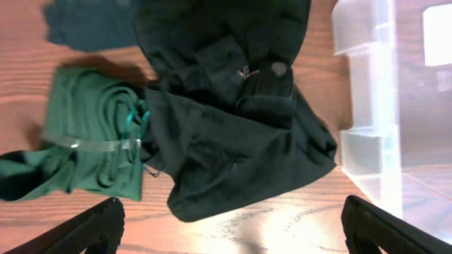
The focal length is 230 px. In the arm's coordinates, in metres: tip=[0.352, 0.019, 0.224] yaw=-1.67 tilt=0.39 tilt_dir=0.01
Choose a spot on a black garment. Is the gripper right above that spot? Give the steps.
Black garment: pixel (244, 147)
Going straight down, the gripper lands at: (233, 147)
Error right in the picture ~ 0.012 m
Error up in the picture ~ 0.000 m
Picture right, in the arm's axes = (cos(yaw), sin(yaw)) = (cos(-1.67), sin(-1.67)) = (-0.099, -0.995)
Picture up, in the arm's axes = (-sin(yaw), cos(yaw)) = (0.995, -0.099)
Move = error right * picture right + error up * picture up = 0.012 * (-0.099, -0.995) + 0.000 * (0.995, -0.099) = (-0.001, -0.012) m
Goal = tip + move = (0.352, 0.019) + (-0.001, -0.012) = (0.351, 0.007) m
Distance to move = sqrt((-0.001)**2 + (-0.012)**2) = 0.012 m
Lined up (within 0.02 m)? 0.012 < 0.02, so yes
